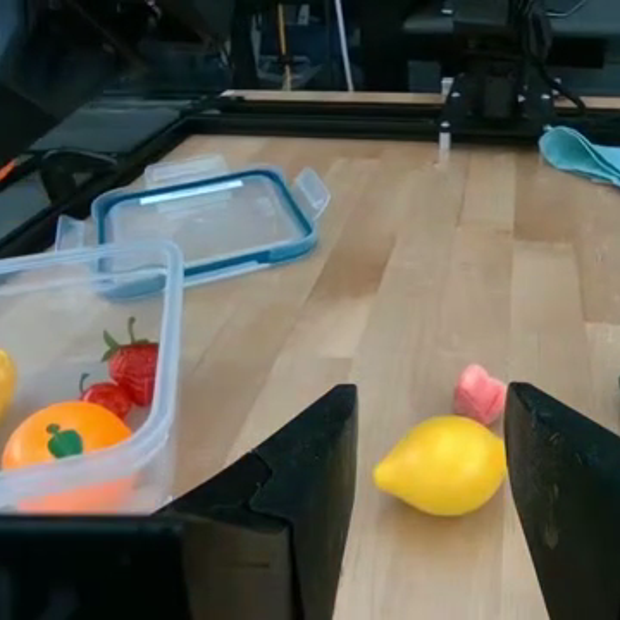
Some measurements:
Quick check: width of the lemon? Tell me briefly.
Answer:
About 0.047m.
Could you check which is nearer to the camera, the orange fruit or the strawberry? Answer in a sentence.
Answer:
Pretty sure it's the orange fruit.
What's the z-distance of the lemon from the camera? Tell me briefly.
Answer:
About 0.236m.
